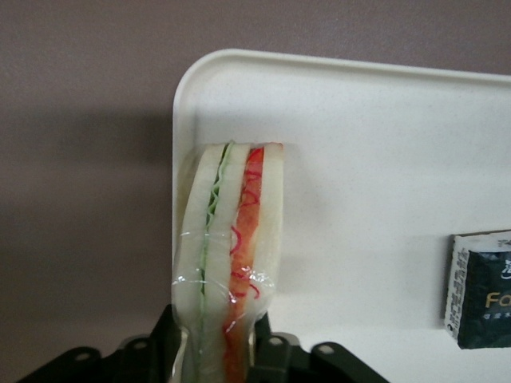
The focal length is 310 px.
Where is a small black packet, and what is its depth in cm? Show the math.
Pixel: (477, 310)
Edges: (477, 234), (477, 348)
Span in the image = 348 - 234 = 114 px
True span ≈ 7.4 cm
Depth = focal length * true span / span in the image = 310 * 7.4 / 114 = 20.1 cm
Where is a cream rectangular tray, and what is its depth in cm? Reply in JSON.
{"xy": [398, 151], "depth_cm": 19.5}
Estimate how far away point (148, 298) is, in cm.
22.7
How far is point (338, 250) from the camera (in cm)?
21.3
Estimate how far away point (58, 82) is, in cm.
18.6
